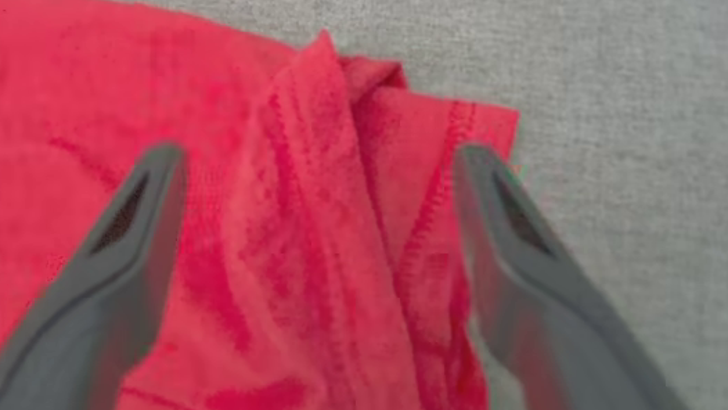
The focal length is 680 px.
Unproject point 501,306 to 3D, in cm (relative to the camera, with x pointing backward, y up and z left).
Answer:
(-8.8, -1.2, -1.7)

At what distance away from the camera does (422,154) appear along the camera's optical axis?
18.4 centimetres

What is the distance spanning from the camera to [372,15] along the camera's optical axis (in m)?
0.199

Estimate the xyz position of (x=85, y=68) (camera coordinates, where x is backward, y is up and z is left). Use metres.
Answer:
(-0.194, 0.041, 0.084)

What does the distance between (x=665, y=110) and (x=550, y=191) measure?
4.0 centimetres

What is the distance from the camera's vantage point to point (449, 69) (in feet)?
0.643

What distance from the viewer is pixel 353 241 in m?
0.166

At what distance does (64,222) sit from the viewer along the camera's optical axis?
189 mm

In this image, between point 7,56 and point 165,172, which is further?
point 7,56

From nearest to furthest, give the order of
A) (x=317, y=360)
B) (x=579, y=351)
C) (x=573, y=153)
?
(x=579, y=351)
(x=317, y=360)
(x=573, y=153)

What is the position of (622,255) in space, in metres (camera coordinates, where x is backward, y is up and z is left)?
(-0.186, -0.013, -0.067)

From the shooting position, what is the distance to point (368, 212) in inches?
6.63

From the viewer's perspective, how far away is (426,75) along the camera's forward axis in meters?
0.196

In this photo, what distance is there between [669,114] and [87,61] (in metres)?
0.168

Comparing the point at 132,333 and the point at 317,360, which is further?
the point at 317,360

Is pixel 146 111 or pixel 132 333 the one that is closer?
pixel 132 333

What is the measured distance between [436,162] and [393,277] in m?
0.033

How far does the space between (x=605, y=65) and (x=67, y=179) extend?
0.518ft

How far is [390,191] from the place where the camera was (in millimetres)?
180

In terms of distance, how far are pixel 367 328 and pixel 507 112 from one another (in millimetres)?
72

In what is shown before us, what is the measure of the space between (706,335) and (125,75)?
17.3 centimetres

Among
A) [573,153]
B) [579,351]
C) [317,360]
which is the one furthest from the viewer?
[573,153]

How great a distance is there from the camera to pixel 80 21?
19.6 centimetres
